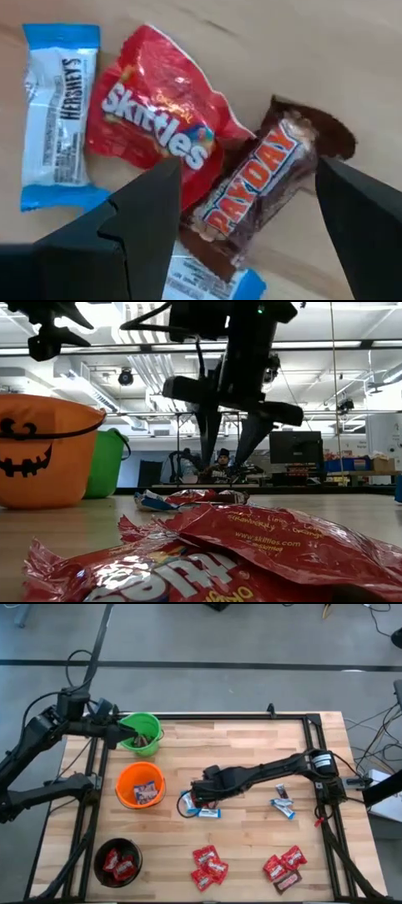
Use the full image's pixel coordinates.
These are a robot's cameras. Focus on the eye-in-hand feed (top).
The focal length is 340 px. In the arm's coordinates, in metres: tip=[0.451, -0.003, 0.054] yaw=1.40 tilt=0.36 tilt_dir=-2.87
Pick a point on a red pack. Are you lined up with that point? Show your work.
Red pack: at (160, 131)
Where the gripper would land: (264, 157)
Error right in the image ≈ -0.046 m
Error up in the image ≈ 0.011 m
Image right, in the arm's axes = (cos(yaw), sin(yaw)) = (cos(1.40), sin(1.40)) = (0.170, 0.985)
Image up, in the arm's axes = (-sin(yaw), cos(yaw)) = (-0.985, 0.170)
Move = error right × image right + error up × image up = -0.046 × (0.170, 0.985) + 0.011 × (-0.985, 0.170) = (-0.019, -0.043) m
Target = tip + move = (0.451, -0.003) + (-0.019, -0.043) = (0.432, -0.046) m
Distance to move = √((-0.019)² + (-0.043)²) = 0.047 m
Lined up (within 0.02 m)? 0.047 ≥ 0.02, so no
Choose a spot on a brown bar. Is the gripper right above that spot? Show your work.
Brown bar: at (253, 182)
Where the gripper would land: (264, 157)
Error right in the image ≈ -0.004 m
Error up in the image ≈ -0.011 m
Image right, in the arm's axes = (cos(yaw), sin(yaw)) = (cos(1.40), sin(1.40)) = (0.170, 0.985)
Image up, in the arm's axes = (-sin(yaw), cos(yaw)) = (-0.985, 0.170)
Move = error right × image right + error up × image up = -0.004 × (0.170, 0.985) + (-0.011) × (-0.985, 0.170) = (0.010, -0.006) m
Target = tip + move = (0.451, -0.003) + (0.010, -0.006) = (0.461, -0.009) m
Distance to move = √(0.010² + (-0.006)²) = 0.012 m
Lined up (within 0.02 m)? 0.012 < 0.02, so yes
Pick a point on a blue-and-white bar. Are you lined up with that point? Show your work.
Blue-and-white bar: at (58, 116)
Where the gripper would land: (264, 157)
Error right in the image ≈ -0.095 m
Error up in the image ≈ 0.018 m
Image right, in the arm's axes = (cos(yaw), sin(yaw)) = (cos(1.40), sin(1.40)) = (0.170, 0.985)
Image up, in the arm's axes = (-sin(yaw), cos(yaw)) = (-0.985, 0.170)
Move = error right × image right + error up × image up = -0.095 × (0.170, 0.985) + 0.018 × (-0.985, 0.170) = (-0.034, -0.091) m
Target = tip + move = (0.451, -0.003) + (-0.034, -0.091) = (0.417, -0.094) m
Distance to move = √((-0.034)² + (-0.091)²) = 0.097 m
Lined up (within 0.02 m)? 0.097 ≥ 0.02, so no
